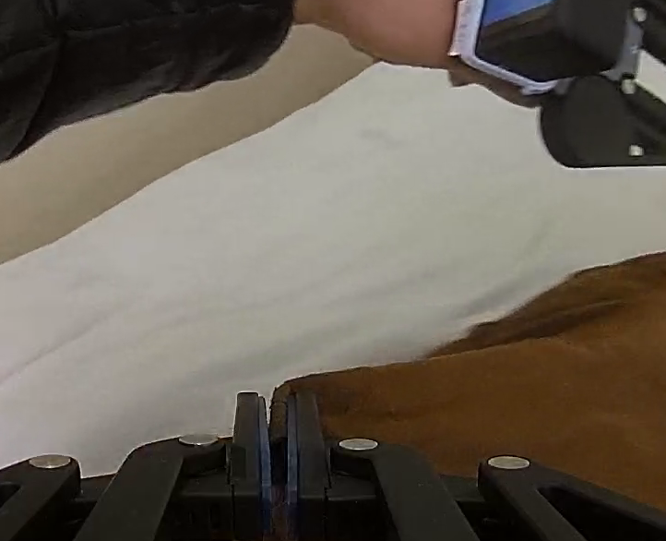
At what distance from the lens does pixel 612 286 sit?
13.99 inches

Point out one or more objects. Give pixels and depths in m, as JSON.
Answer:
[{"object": "bed", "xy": [192, 258], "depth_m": 0.622}]

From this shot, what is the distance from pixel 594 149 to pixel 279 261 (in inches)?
12.69

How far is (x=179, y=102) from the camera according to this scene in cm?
192.9

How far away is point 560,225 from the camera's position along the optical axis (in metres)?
0.508

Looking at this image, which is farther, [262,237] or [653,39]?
[262,237]

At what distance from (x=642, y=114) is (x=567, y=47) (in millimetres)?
102

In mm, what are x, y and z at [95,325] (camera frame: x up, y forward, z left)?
(-46, 544, 196)

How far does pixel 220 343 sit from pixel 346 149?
371mm

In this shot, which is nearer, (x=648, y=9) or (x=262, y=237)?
(x=648, y=9)

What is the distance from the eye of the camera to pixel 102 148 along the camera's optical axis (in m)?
1.751

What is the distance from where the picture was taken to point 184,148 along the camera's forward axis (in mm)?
1967

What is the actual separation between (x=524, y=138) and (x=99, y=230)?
0.480 meters

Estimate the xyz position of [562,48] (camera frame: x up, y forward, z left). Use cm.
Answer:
(7.8, 22.7, -8.3)

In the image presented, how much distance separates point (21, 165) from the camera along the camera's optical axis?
1576mm

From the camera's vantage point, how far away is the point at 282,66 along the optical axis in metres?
2.232

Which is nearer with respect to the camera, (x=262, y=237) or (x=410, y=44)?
(x=410, y=44)

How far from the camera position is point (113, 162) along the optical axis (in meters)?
1.789
